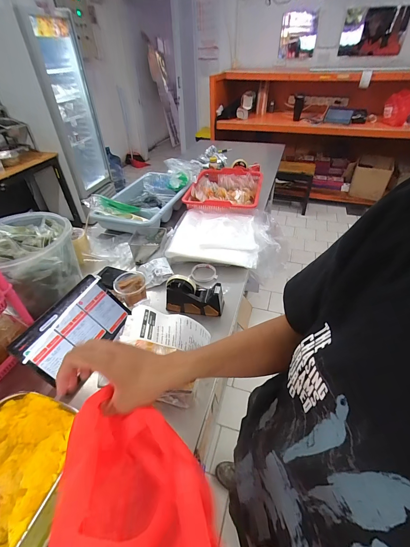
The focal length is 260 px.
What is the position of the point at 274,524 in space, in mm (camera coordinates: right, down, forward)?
(82, 296, 311)

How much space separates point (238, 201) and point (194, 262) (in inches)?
16.05

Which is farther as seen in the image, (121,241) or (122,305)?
(121,241)

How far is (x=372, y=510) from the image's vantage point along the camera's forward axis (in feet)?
0.668

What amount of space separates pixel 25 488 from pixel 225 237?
2.630 ft

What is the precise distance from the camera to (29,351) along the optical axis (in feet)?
1.837

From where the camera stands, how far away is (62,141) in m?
2.400

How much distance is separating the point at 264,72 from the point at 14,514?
2753 millimetres

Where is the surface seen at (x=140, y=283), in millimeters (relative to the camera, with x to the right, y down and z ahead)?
(-179, 26, 725)

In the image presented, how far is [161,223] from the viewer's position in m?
1.162

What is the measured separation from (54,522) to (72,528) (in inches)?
0.76

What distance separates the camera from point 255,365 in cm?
38.7

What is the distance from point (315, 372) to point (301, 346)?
4.5 cm

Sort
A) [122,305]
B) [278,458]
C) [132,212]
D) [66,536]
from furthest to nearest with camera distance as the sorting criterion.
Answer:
[132,212]
[122,305]
[278,458]
[66,536]

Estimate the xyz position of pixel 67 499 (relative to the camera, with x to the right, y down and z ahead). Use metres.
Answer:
(-0.127, 0.210, 0.244)

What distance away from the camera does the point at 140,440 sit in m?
0.307

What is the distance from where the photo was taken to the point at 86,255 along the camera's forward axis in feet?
2.937

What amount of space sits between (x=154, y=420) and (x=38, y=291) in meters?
0.537

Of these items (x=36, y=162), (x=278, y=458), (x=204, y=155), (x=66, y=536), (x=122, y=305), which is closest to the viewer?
(x=66, y=536)

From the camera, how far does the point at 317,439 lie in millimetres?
267

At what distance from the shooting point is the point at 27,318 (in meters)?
0.640

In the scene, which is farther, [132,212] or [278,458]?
[132,212]
